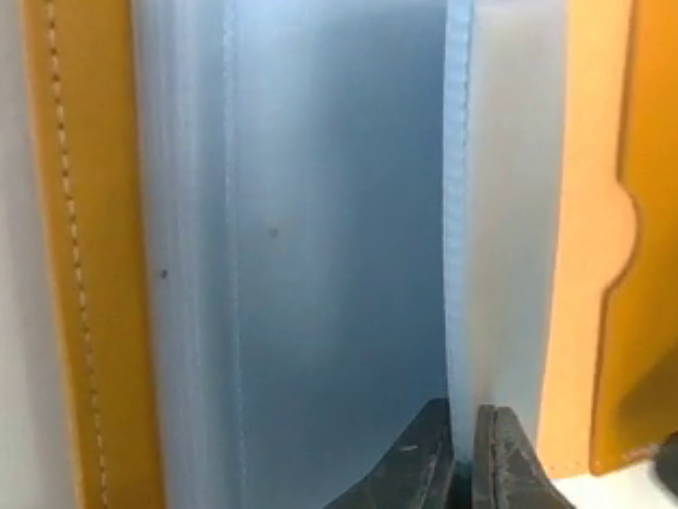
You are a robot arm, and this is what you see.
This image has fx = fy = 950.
Query: Please identify which of the surface at (x=613, y=129) and the surface at (x=346, y=194) is nearest the camera.
Result: The surface at (x=346, y=194)
Query: Estimate the real-world distance between the surface at (x=613, y=129) and the surface at (x=346, y=194). (Unit: centimetres)
Result: Around 6.4 cm
Query: How far is it from the surface at (x=444, y=94) over to the surface at (x=333, y=414), in centimetres?
Result: Around 5.1 cm
Query: which of the surface at (x=535, y=222) and the surface at (x=250, y=68) does the camera see from farther away
Result: The surface at (x=535, y=222)
Query: Find the depth of the surface at (x=333, y=414). (Unit: centimetres)
Result: Around 14.7 cm
